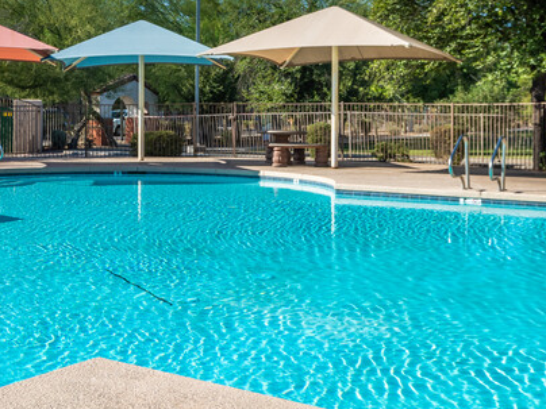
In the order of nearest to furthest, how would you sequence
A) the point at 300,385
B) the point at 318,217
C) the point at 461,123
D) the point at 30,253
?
the point at 300,385 → the point at 30,253 → the point at 318,217 → the point at 461,123

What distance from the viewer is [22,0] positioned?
25168 mm

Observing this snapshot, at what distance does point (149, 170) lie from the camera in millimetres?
16794

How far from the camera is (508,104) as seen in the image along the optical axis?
19164 millimetres

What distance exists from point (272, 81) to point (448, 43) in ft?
31.8

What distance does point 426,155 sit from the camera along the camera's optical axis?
2290 centimetres

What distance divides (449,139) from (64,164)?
1077cm

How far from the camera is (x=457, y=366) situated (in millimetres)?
5259

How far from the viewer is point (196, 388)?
344 cm

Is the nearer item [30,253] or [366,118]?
[30,253]

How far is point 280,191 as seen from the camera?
1515 centimetres

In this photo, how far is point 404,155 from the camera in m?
21.2

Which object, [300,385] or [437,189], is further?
[437,189]

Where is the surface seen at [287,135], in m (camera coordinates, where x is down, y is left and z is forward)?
(-1.74, -0.30, 19.04)

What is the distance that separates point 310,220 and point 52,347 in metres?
6.55

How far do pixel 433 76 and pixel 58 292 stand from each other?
892 inches

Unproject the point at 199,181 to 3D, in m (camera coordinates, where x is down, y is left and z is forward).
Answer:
(-0.52, 1.64, 16.51)

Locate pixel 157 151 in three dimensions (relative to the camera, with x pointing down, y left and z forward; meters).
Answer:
(-1.44, 3.18, 20.46)

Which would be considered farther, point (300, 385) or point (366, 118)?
point (366, 118)

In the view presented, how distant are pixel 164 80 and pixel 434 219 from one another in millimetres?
20428

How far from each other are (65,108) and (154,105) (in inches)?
524

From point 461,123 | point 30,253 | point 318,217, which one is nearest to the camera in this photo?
point 30,253

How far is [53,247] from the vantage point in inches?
337
